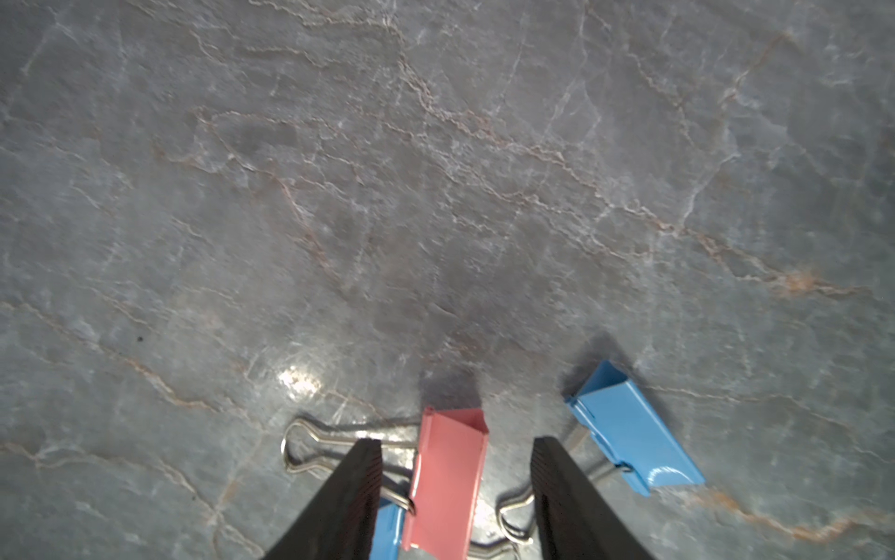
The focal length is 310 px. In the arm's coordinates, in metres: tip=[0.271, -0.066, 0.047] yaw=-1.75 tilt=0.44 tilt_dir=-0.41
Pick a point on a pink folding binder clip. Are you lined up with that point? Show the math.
Pink folding binder clip: pixel (452, 430)
Going straight down, the gripper lands at: (443, 413)
Offset right in the image ≈ 0.003 m
Offset up in the image ≈ -0.006 m
Image right, in the arm's axes = (cos(yaw), sin(yaw)) = (cos(-1.75), sin(-1.75)) = (-0.178, -0.984)
Image up, in the arm's axes = (-sin(yaw), cos(yaw)) = (0.984, -0.178)
Move = offset right · image right + offset up · image up = 0.003 · (-0.178, -0.984) + (-0.006) · (0.984, -0.178) = (-0.006, -0.002) m
Target = tip + move = (0.271, -0.066) + (-0.006, -0.002) = (0.265, -0.068) m
Distance to move = √((-0.006)² + (-0.002)²) = 0.006 m
Lined up (within 0.02 m)? 0.006 < 0.02, so yes
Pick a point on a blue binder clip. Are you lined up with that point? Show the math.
Blue binder clip: pixel (635, 440)
Going straight down, the gripper lands at: (443, 413)
Offset right in the image ≈ 0.078 m
Offset up in the image ≈ -0.013 m
Image right, in the arm's axes = (cos(yaw), sin(yaw)) = (cos(-1.75), sin(-1.75)) = (-0.178, -0.984)
Image up, in the arm's axes = (-sin(yaw), cos(yaw)) = (0.984, -0.178)
Move = offset right · image right + offset up · image up = 0.078 · (-0.178, -0.984) + (-0.013) · (0.984, -0.178) = (-0.027, -0.074) m
Target = tip + move = (0.271, -0.066) + (-0.027, -0.074) = (0.244, -0.140) m
Distance to move = √((-0.027)² + (-0.074)²) = 0.079 m
Lined up (within 0.02 m)? 0.079 ≥ 0.02, so no
